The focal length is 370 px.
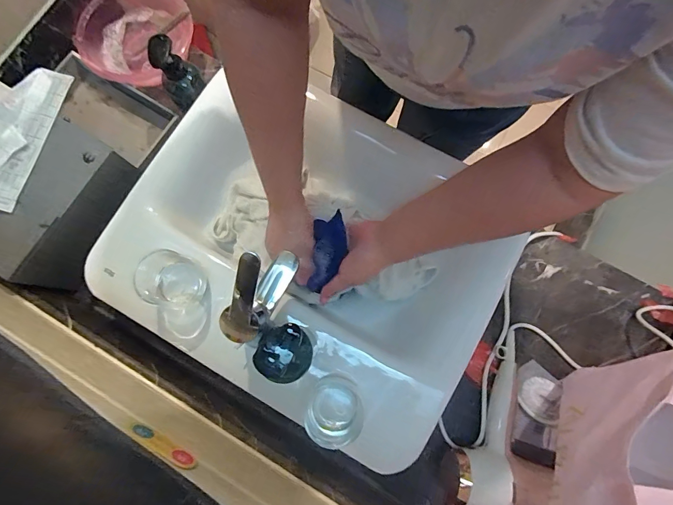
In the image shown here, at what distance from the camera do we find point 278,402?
0.484 metres

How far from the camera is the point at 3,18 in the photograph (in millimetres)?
611

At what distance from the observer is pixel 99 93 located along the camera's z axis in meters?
0.718

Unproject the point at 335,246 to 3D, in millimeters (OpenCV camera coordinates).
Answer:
(-2, -10, 538)

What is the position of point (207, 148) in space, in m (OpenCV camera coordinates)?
(-0.214, -0.172, 0.610)

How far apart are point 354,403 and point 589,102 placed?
40.9cm

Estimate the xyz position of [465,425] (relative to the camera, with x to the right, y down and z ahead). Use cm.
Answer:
(19.8, 26.6, 56.9)

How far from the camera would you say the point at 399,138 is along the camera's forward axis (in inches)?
23.48

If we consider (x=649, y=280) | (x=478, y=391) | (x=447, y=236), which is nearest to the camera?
(x=447, y=236)

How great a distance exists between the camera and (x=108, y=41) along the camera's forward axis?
0.701 metres

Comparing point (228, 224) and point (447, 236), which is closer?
point (447, 236)

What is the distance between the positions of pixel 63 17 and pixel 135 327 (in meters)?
0.562

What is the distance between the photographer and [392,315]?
58.3cm

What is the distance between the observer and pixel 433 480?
569mm

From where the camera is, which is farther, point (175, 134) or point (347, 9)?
point (175, 134)

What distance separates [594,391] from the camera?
0.453 m

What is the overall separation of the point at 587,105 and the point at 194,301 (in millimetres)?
493

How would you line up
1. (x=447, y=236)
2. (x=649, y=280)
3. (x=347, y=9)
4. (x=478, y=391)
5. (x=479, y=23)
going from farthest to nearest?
(x=649, y=280) → (x=478, y=391) → (x=447, y=236) → (x=347, y=9) → (x=479, y=23)

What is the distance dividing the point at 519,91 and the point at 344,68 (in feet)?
1.993

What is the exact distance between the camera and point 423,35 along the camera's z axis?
25.1 cm

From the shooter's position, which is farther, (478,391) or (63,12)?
(63,12)

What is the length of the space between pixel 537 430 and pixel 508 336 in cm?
15.0

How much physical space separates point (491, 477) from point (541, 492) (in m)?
0.062
